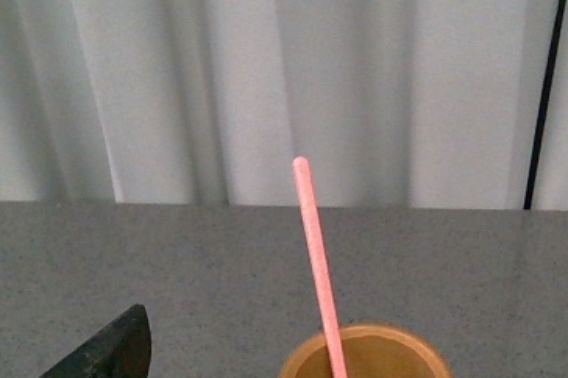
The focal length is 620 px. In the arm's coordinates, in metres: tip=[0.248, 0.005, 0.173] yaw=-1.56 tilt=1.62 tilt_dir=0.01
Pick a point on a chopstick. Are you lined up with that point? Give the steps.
Chopstick: pixel (326, 303)
Spot straight below the gripper: below the image
Error right in the image ≈ -0.020 m
Error up in the image ≈ 0.166 m
Image right, in the arm's axes = (cos(yaw), sin(yaw)) = (cos(-1.56), sin(-1.56)) = (0.011, -1.000)
Image up, in the arm's axes = (-sin(yaw), cos(yaw)) = (1.000, 0.011)
Move = error right × image right + error up × image up = -0.020 × (0.011, -1.000) + 0.166 × (1.000, 0.011) = (0.166, 0.022) m
Goal = tip + move = (0.248, 0.005) + (0.166, 0.022) = (0.414, 0.027) m
Distance to move = √(0.166² + 0.022²) = 0.167 m
Lined up (within 0.02 m)? 0.167 ≥ 0.02, so no
